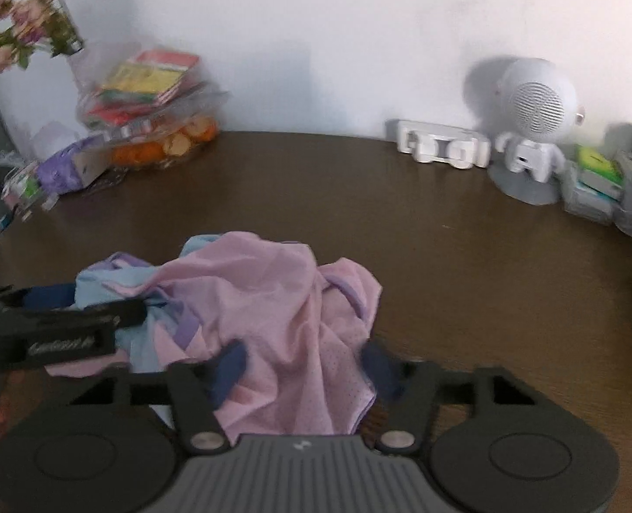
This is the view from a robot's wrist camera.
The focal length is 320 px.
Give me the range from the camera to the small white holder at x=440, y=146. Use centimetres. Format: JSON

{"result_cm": 31.3}

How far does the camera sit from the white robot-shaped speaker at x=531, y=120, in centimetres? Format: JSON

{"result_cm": 22.6}

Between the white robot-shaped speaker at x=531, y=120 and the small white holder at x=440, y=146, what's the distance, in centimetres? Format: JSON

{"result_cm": 10.7}

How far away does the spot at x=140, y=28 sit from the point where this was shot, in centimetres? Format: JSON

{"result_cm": 41.4}

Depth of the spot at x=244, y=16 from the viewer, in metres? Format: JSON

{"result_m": 0.345}

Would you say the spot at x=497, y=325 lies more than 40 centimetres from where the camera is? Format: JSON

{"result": false}

